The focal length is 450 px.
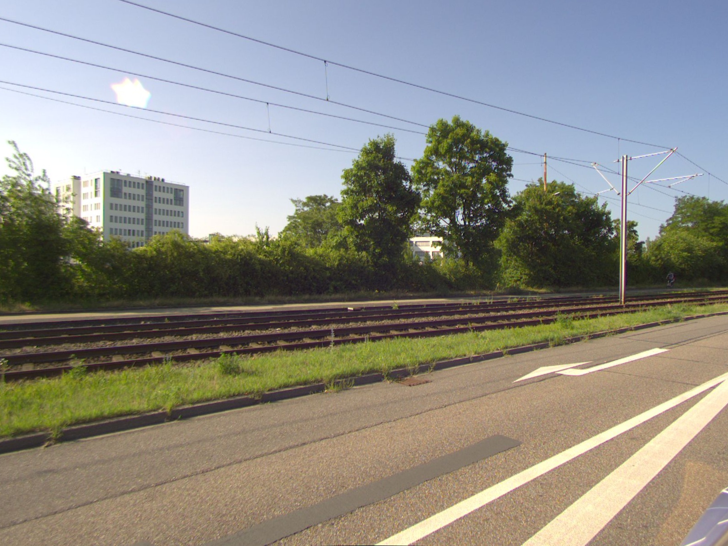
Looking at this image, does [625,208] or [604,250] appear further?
[604,250]

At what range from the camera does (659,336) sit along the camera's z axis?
35.2ft

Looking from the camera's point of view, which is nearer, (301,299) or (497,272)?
(301,299)

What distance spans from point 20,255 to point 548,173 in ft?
120

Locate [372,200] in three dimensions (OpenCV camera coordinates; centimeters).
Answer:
(50, -396, 2559)

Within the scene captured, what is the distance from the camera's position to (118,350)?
8846 mm

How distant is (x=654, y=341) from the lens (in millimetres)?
9814

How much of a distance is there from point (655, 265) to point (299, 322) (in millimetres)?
48997

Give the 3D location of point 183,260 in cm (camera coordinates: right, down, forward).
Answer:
(-805, -55, 2030)

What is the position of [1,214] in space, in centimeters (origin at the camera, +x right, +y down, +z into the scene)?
(-1369, -214, 1734)

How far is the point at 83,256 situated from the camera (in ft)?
61.6

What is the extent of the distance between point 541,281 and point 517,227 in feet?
15.4

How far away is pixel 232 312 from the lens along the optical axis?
15981mm

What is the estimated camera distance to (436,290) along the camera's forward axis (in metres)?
28.7

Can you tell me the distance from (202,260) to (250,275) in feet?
8.15

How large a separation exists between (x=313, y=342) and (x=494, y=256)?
25134 millimetres

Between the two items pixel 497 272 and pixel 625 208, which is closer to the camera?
pixel 625 208

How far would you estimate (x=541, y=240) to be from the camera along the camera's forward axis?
35125 millimetres

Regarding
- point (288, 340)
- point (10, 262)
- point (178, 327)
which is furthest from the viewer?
point (10, 262)

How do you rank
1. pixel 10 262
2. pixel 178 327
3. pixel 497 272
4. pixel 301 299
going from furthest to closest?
pixel 497 272 → pixel 301 299 → pixel 10 262 → pixel 178 327

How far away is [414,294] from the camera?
1058 inches

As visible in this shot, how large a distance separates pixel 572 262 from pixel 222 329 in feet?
110

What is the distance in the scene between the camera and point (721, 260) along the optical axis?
186 feet
